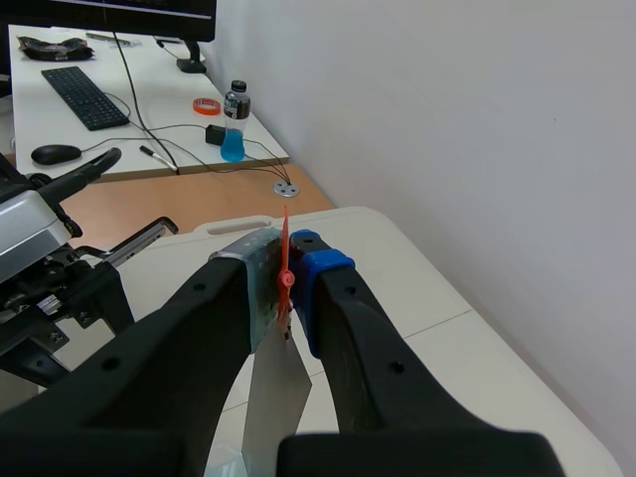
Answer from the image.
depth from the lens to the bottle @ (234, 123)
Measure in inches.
42.2 in
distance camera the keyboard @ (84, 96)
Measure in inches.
46.7 in
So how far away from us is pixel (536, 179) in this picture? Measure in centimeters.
61.4 cm
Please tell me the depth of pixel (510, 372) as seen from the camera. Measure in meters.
0.516 m
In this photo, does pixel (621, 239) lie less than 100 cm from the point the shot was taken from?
yes
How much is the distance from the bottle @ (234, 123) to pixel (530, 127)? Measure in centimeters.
75.1 cm
